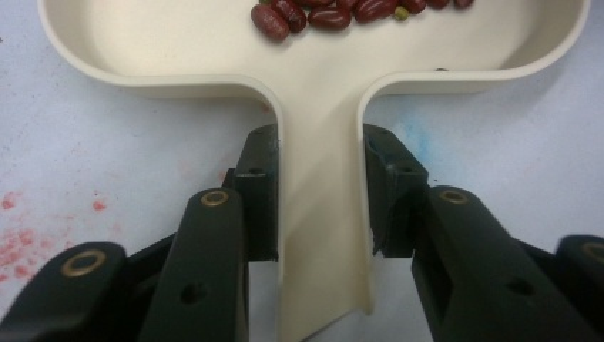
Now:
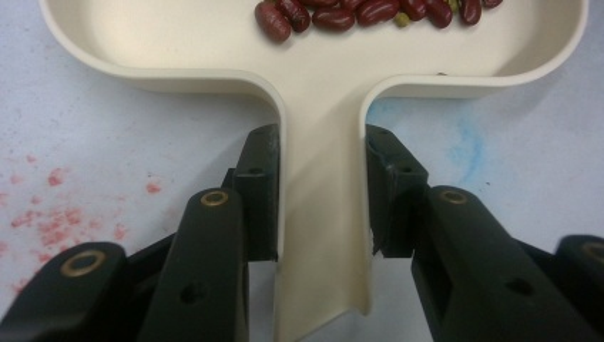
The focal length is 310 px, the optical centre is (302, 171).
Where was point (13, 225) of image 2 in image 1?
out of view
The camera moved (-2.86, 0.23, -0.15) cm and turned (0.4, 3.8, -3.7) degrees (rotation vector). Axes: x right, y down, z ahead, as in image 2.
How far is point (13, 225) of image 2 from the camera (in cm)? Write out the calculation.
Match in image 1: out of view, so can't triangulate
Depth by eye ≈ 10.2 cm
